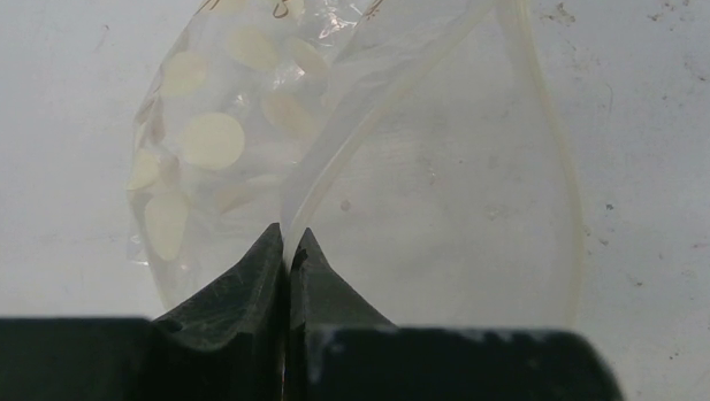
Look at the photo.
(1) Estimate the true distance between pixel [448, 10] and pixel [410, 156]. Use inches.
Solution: 4.2 inches
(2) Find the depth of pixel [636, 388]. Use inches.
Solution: 12.8 inches
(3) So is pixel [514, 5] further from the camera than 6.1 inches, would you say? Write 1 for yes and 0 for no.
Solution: 1
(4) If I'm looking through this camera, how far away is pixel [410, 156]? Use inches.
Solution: 13.3 inches
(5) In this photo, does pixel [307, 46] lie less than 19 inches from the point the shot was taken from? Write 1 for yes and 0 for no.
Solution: 1
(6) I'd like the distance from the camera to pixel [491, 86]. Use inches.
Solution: 13.1 inches
